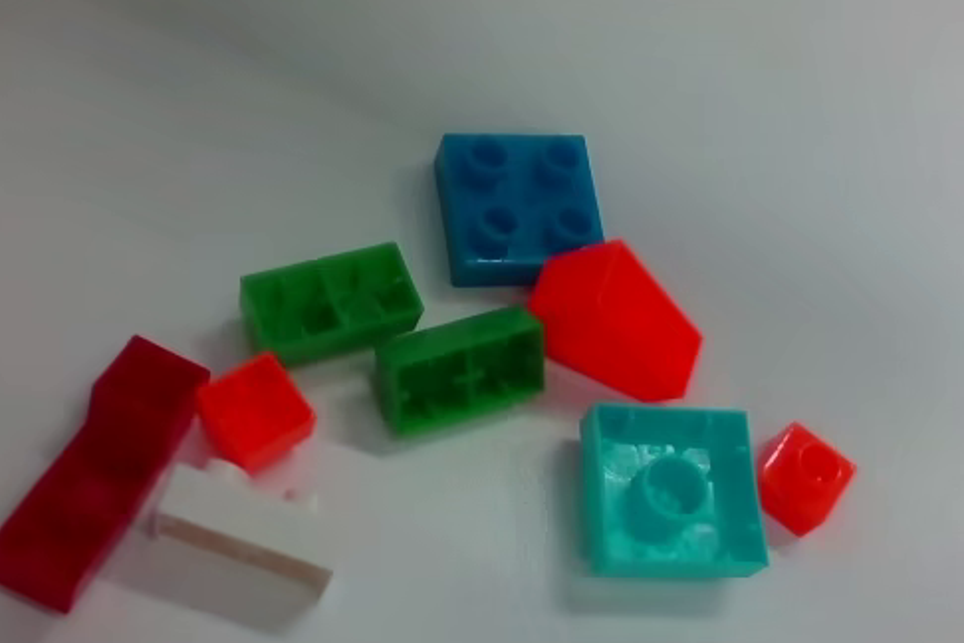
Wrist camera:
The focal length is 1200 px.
Prompt: How wide is the blue block at <518, 207>, so I know how far to open the claw? [inches]
Response: ~1.3 inches.

Prompt: What's the range from the camera to the teal block at <667, 489>? [inches]
Response: ~9.0 inches.

Prompt: Which is farther out, the blue block at <518, 207> or the dark red block at <94, 471>?
Response: The blue block.

